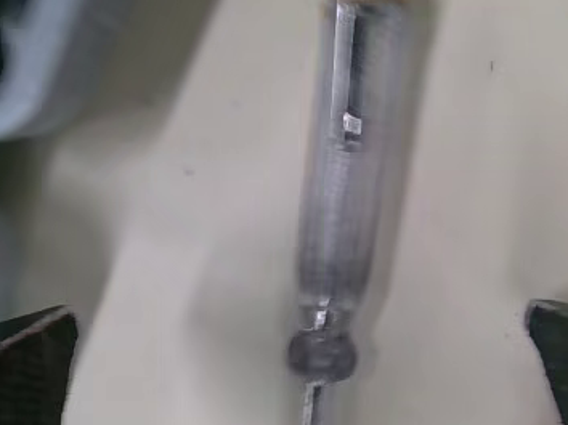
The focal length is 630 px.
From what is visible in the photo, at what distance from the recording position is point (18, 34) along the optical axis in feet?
0.345

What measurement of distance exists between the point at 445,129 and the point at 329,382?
49 mm

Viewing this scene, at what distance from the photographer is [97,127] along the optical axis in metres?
0.116

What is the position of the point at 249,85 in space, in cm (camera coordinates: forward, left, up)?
(11.3, 0.6, 2.2)

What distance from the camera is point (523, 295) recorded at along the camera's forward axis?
0.353 feet

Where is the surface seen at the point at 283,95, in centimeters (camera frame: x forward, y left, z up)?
(11.2, 0.0, 2.0)

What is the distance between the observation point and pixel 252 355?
4.55 inches

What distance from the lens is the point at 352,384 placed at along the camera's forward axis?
0.369 ft

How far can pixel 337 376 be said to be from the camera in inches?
4.37

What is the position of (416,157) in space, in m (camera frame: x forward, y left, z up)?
(0.110, -0.022, 0.009)

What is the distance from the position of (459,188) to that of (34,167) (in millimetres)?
79

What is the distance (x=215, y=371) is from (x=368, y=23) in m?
0.068

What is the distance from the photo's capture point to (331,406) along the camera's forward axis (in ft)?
0.372

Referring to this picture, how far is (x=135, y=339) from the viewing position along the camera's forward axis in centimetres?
11.8

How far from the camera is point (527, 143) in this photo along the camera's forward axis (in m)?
0.107

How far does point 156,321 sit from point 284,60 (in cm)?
5.4
